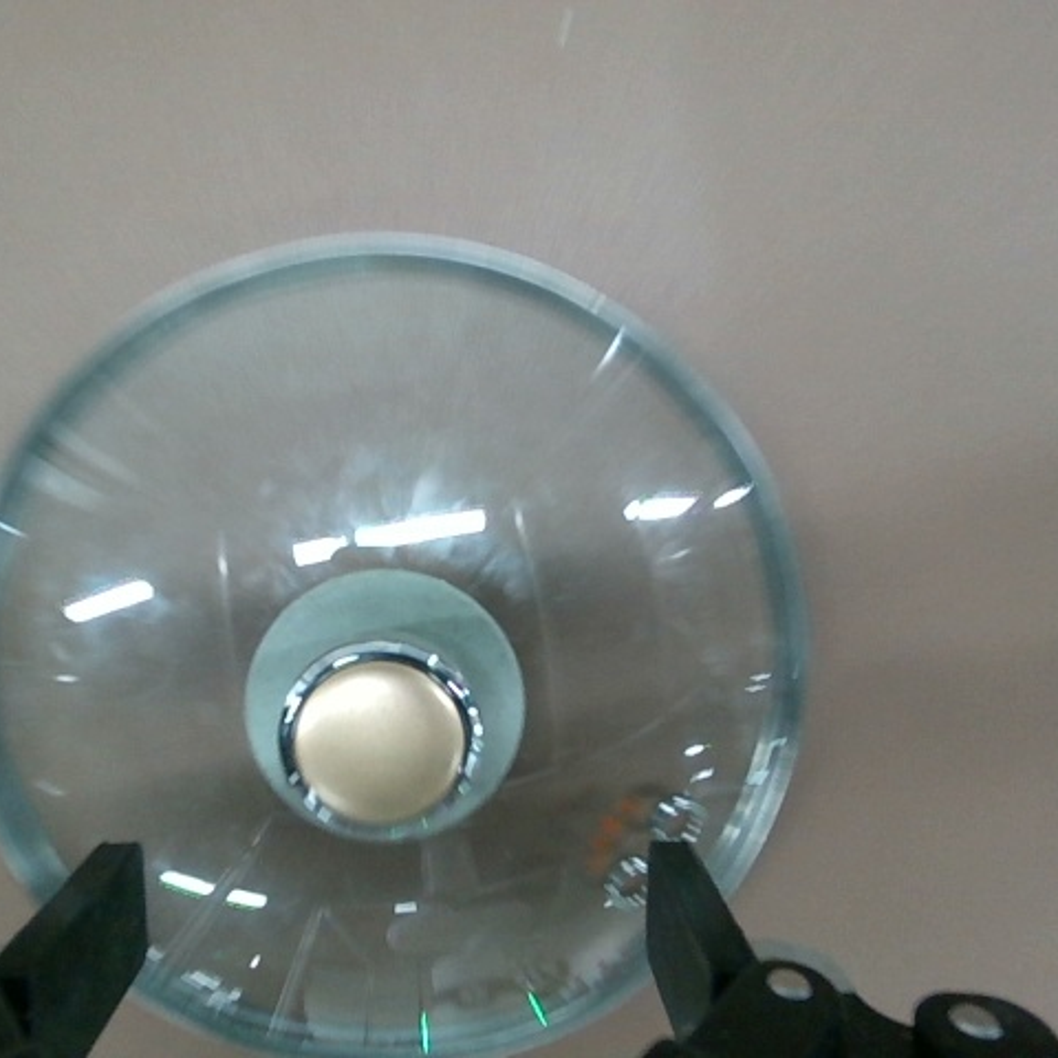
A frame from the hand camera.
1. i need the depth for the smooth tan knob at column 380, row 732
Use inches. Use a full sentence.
The smooth tan knob at column 380, row 732 has a depth from the camera of 7.4 in.
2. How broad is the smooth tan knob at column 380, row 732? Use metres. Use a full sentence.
A gripper closing on the smooth tan knob at column 380, row 732 needs an opening of about 0.038 m.
